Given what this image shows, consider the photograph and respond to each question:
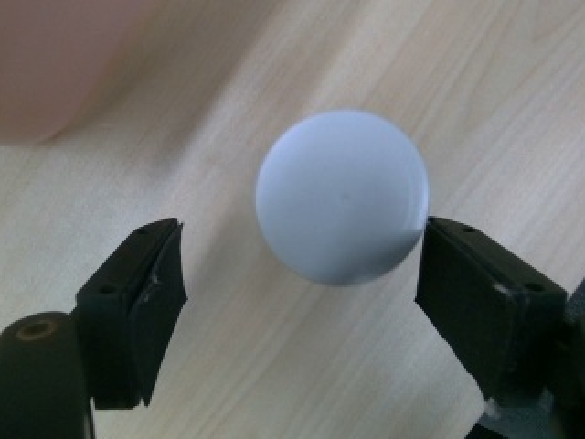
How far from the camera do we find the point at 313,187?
9.0 cm

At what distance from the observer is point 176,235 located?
3.78 inches

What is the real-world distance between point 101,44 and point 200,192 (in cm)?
5.6

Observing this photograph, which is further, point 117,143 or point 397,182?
point 117,143

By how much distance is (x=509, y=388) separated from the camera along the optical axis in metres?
0.074

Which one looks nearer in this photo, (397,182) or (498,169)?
(397,182)

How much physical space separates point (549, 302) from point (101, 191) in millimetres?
131

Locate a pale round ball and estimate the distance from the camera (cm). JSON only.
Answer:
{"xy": [342, 209], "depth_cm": 9.1}

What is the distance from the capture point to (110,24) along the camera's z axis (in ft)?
0.384

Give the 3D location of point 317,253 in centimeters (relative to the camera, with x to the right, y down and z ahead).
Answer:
(0.5, 0.8, 9.1)

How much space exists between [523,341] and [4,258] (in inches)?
6.12

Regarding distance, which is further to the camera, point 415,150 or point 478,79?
point 478,79

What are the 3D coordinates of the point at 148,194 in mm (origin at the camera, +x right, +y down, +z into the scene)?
(-51, -9, 137)

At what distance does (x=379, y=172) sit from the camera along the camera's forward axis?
91 millimetres

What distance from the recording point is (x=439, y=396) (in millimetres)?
159

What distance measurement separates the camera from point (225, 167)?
14.0cm

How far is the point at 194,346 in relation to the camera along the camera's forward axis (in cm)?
14.5

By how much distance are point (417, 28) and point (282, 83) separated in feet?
0.170
